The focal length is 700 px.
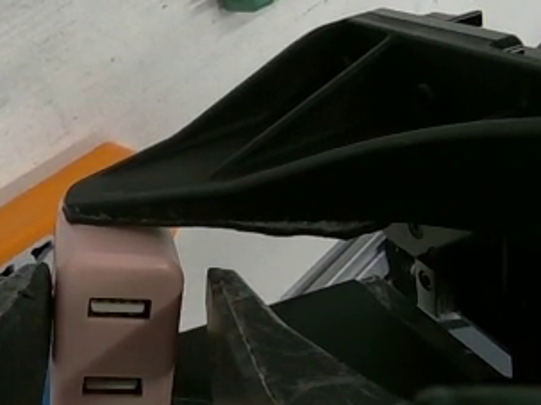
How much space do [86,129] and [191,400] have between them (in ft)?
0.625

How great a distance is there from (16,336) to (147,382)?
4.3 centimetres

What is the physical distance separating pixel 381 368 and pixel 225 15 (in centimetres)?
24.9

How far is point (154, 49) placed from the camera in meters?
0.340

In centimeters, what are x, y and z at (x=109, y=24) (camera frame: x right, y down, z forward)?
(-7.4, -8.3, 31.8)

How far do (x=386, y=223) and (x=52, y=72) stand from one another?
220 mm

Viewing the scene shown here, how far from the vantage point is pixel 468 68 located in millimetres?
133

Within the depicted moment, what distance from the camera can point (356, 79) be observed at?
0.492 ft

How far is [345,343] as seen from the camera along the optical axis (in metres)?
0.174

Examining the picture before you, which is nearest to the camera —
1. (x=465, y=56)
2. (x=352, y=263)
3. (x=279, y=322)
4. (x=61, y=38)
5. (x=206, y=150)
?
(x=279, y=322)

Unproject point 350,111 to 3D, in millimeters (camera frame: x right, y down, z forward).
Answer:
(16, -19, 152)

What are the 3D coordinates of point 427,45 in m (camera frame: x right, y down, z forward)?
(0.030, -0.030, 0.141)

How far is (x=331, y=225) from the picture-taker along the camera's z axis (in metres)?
0.132

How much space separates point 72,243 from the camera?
0.138m

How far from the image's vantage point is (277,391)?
83 millimetres

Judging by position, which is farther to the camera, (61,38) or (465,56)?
(61,38)

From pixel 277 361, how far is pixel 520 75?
0.210 ft

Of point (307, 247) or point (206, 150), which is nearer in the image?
point (206, 150)

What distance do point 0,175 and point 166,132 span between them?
94 millimetres

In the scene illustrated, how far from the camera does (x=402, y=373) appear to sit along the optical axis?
6.43 inches

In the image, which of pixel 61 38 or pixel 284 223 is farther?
pixel 61 38

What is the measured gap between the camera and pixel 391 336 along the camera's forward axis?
17.5 cm

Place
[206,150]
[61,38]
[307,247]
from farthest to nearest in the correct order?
[307,247]
[61,38]
[206,150]
